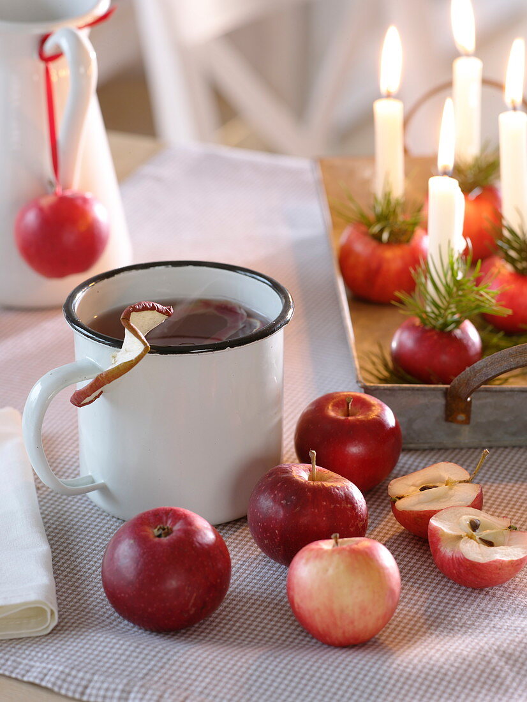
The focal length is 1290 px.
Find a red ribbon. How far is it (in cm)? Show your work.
Position in the image: (51, 90)
Endpoints: (57, 189), (78, 27)
Apparent size = sqrt((78 - 57)^2 + (189 - 27)^2) = 163 px
Physical size: about 10.3 cm
Depth = focal length * physical size / apparent size = 1290 * 10.3 / 163 = 81.5 cm
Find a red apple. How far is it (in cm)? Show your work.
Position in the image: (166, 568)
Endpoints: (103, 587), (228, 552)
Apparent size = sqrt((228 - 103)^2 + (587 - 552)^2) = 130 px
Physical size: about 5.8 cm
Depth = focal length * physical size / apparent size = 1290 * 5.8 / 130 = 57.6 cm
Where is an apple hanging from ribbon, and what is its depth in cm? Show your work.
Position in the image: (65, 209)
Endpoints: (59, 276), (69, 27)
Apparent size = sqrt((69 - 59)^2 + (276 - 27)^2) = 249 px
Physical size: about 15.3 cm
Depth = focal length * physical size / apparent size = 1290 * 15.3 / 249 = 79.3 cm
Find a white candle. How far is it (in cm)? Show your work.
Position in the image: (445, 200)
Endpoints: (442, 268), (448, 97)
Apparent size = sqrt((448 - 442)^2 + (268 - 97)^2) = 171 px
Physical size: about 9.7 cm
Depth = focal length * physical size / apparent size = 1290 * 9.7 / 171 = 73.2 cm
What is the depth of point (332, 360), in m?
0.811
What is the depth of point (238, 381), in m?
0.622
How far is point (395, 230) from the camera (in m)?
0.835
